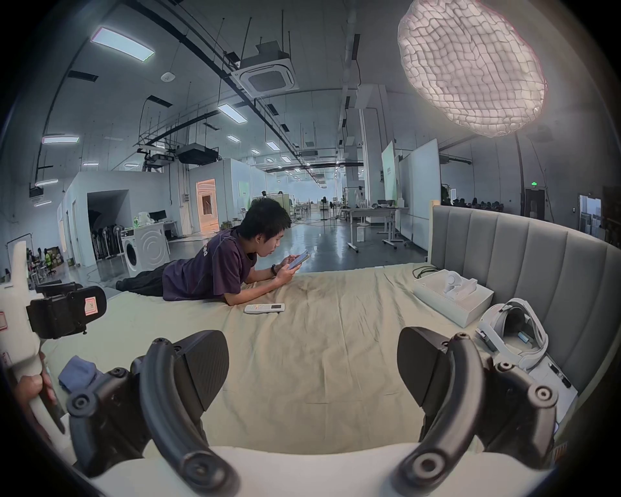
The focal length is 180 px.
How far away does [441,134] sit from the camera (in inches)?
194.04

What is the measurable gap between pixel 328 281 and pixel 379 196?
5.442 metres

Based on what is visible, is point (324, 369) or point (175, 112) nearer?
point (324, 369)

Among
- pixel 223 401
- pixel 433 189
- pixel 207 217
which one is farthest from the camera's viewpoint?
pixel 207 217

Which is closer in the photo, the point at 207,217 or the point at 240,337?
the point at 240,337

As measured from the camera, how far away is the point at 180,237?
6.296 m

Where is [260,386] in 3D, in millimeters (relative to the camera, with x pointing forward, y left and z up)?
(340, 115, -318)

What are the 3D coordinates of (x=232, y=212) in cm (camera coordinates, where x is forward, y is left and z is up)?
(683.0, 309.8, 143.4)

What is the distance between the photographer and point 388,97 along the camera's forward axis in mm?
4720

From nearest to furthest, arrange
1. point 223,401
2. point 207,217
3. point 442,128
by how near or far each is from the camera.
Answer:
point 223,401 → point 442,128 → point 207,217

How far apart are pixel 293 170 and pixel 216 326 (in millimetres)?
7298

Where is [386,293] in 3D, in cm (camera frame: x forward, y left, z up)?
(72.9, -32.3, -19.2)

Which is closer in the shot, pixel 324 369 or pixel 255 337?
pixel 324 369

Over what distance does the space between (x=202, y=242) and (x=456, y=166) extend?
964.7 centimetres

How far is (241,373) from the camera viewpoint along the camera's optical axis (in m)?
0.374

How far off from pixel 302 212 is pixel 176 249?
15.007 feet

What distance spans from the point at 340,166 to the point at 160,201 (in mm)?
7561

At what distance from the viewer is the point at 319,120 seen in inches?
240.86

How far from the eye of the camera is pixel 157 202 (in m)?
5.706

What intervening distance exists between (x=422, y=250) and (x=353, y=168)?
4.909 m

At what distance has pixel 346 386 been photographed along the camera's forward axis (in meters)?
0.334

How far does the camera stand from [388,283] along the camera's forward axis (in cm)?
81.8

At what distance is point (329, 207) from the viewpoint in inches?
267.10
